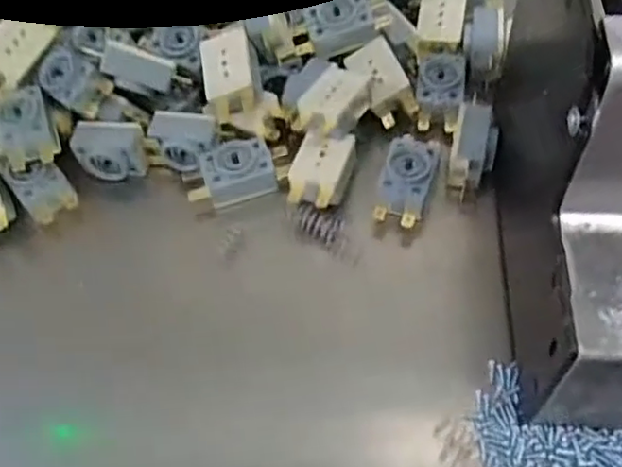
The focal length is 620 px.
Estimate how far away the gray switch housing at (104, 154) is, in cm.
34.7
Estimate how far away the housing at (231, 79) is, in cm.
33.6
